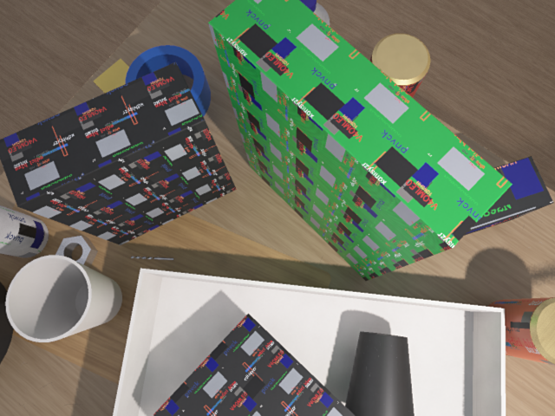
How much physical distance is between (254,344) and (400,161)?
285mm

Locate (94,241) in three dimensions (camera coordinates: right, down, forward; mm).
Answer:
(-239, 43, 565)

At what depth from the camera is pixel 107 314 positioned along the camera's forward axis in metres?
0.501

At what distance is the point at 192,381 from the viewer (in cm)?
44.9

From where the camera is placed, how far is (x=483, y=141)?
54.88 inches

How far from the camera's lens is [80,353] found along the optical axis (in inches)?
20.98

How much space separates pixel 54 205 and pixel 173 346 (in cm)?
23.6

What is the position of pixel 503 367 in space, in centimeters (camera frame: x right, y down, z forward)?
(23.6, 16.6, 44.3)

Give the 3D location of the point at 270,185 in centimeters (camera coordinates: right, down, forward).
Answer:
(-1.0, -3.0, 56.4)

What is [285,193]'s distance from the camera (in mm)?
524

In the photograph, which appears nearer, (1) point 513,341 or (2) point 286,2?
(2) point 286,2

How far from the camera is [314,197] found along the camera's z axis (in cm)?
42.2

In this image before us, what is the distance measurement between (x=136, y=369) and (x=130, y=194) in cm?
20.5

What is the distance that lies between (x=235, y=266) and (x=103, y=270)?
0.169 meters

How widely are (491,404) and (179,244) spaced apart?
16.04 inches

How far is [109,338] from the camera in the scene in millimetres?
536

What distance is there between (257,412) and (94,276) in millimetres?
224

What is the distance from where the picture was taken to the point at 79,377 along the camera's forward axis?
52.7cm

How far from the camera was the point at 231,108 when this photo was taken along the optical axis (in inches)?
23.74
